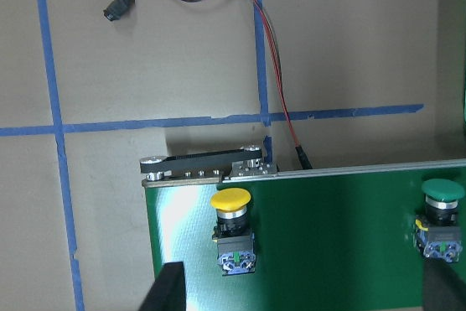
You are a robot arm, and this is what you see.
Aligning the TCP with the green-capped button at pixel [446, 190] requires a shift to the right.
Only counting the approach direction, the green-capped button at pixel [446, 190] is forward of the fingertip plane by 21 centimeters.
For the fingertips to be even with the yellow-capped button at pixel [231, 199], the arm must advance 21 centimeters.
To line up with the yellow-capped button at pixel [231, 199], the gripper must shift left.
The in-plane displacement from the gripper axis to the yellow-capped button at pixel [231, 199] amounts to 5 centimeters left and 3 centimeters down.
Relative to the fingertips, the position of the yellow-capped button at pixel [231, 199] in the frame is higher.
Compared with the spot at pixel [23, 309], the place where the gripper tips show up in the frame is higher.
